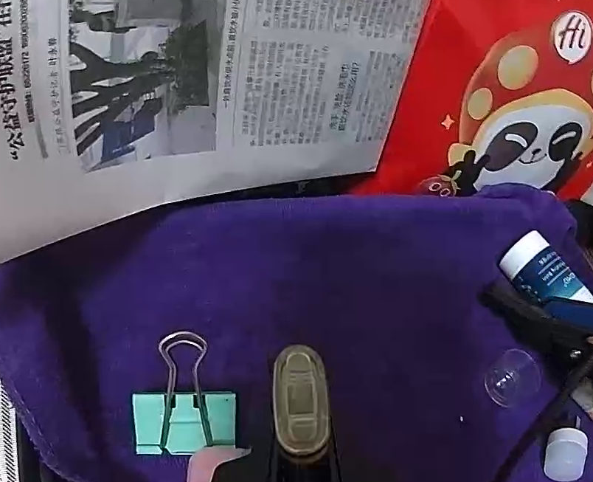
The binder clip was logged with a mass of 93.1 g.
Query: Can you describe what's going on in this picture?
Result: A purple cloth is spread out with a teal binder clip on it, and a small clear round item and a blue and white container lie toward the right. A newspaper with Chinese text and a red item with a cartoon panda-like face sit along the top. Part of a gripper appears at the bottom edge.
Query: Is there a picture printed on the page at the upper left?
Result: Yes, there is.
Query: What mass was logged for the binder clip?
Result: 93.1 g
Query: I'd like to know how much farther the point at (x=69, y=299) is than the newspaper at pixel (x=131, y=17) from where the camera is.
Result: About 1.5 inches
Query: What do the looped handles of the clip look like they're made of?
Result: They look like they're made of metal wire.
